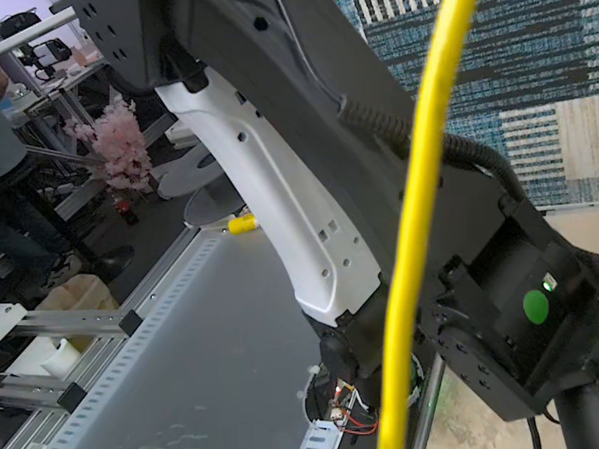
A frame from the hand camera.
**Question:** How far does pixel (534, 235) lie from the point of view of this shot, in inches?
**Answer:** Around 8.4 in

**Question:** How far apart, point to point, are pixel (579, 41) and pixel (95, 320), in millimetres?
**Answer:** Around 785 mm

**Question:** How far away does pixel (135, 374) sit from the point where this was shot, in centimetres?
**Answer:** Around 71.7 cm

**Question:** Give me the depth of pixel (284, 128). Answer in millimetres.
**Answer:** Around 222 mm

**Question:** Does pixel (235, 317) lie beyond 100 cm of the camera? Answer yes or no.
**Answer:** No

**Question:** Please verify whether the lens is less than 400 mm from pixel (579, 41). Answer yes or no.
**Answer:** No

